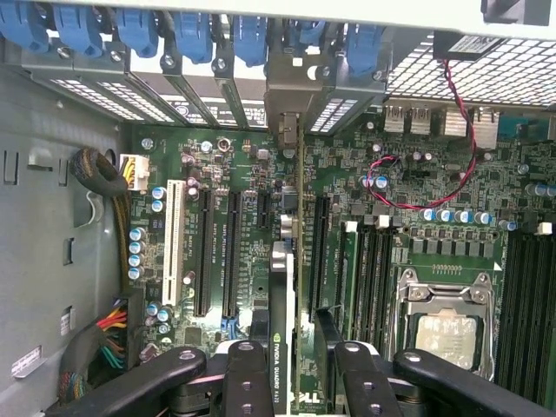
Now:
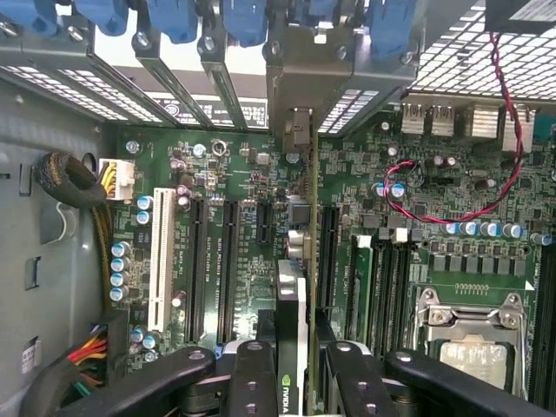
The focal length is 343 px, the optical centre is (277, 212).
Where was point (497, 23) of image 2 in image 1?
[441, 53]
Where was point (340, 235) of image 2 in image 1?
[331, 222]
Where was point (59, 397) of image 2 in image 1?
[91, 357]
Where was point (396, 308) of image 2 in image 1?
[380, 286]
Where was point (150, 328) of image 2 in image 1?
[164, 303]
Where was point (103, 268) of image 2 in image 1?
[122, 250]
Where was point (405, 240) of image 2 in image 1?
[387, 225]
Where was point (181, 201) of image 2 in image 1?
[190, 192]
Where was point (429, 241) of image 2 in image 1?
[409, 227]
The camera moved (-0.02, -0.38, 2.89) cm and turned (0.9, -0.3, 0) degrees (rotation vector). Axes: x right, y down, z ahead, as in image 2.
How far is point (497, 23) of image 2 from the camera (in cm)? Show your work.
In image 1: (441, 53)
Lens distortion: small
Without the rotation = (441, 53) rotated by (-0.9, 0.3, 0) degrees = (442, 59)
Disparity in x = 442 − 497 = -55 px
Pixels from centre = 442 − 277 = 165 px
Depth = (focal length × move right − pixels from centre × move ahead) / disparity = (343 × (-0.02) − 165 × 2.89) / (-55) = (-6.86 − 476.85) / (-55) = -483.71 / (-55) = 8.8 cm
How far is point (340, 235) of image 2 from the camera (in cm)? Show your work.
In image 1: (331, 222)
Lens distortion: small
Without the rotation = (331, 222) rotated by (-0.9, 0.3, 0) degrees = (333, 227)
Disparity in y = 227 − 235 = -8 px, too small to triangulate
Estimated depth ≈ 21.7 cm
